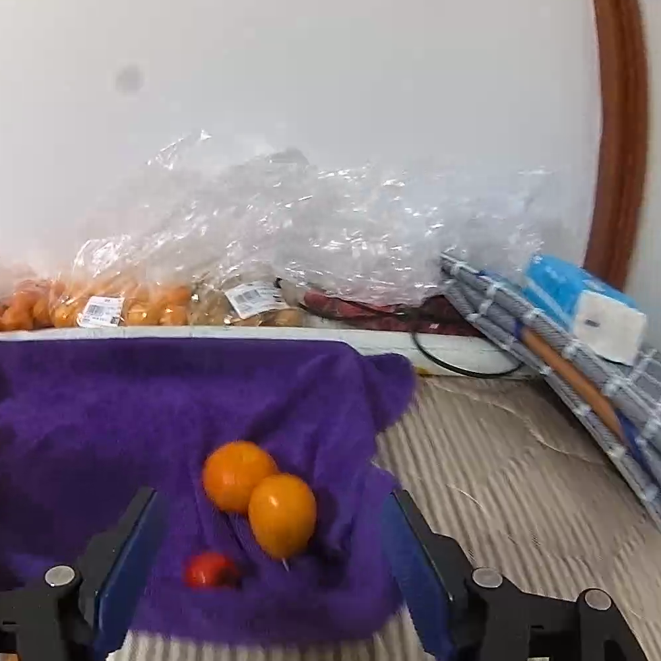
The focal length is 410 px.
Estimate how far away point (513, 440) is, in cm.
26.6
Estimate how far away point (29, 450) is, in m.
0.25
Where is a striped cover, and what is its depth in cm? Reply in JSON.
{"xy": [494, 462], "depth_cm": 24.9}
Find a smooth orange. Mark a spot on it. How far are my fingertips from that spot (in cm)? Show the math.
Where the fingertips would meet: pixel (277, 503), depth ~ 12.9 cm
Smooth orange: pixel (237, 466), depth ~ 20.5 cm
Forward = object depth - fingertip depth = 20.5 - 12.9 = 7.6 cm
Right of the fingertips ~ -1.9 cm
Down from the fingertips ~ 0.1 cm
Total distance = sqrt(forward**2 + right**2 + down**2) = sqrt(7.6**2 + (-1.9)**2 + 0.1**2) = 7.8 cm
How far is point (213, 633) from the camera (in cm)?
15.4
